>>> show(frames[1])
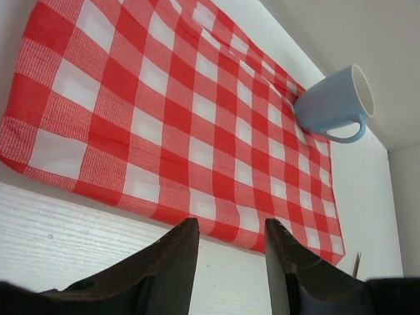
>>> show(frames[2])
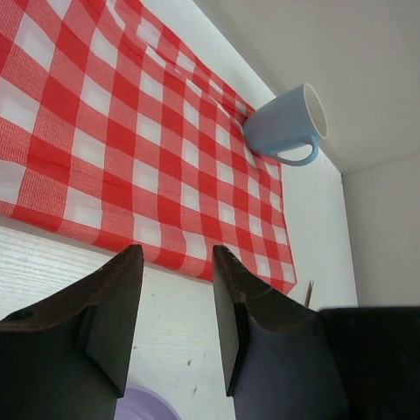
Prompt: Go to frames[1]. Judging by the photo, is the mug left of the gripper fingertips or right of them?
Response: Right

